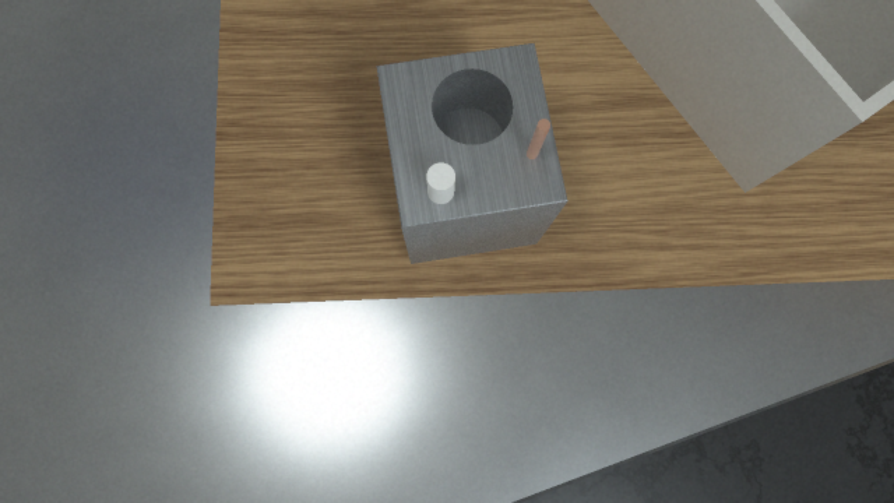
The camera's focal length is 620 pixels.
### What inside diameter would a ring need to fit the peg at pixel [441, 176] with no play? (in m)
0.01

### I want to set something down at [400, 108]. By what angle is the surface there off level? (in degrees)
0

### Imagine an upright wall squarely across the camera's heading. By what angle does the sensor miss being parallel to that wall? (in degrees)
79

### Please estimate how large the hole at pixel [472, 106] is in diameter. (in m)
0.03

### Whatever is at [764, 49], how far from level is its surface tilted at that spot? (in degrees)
90

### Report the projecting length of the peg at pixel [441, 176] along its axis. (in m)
0.02

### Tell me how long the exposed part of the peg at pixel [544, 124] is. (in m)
0.03

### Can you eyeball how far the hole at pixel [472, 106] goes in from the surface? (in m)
0.04

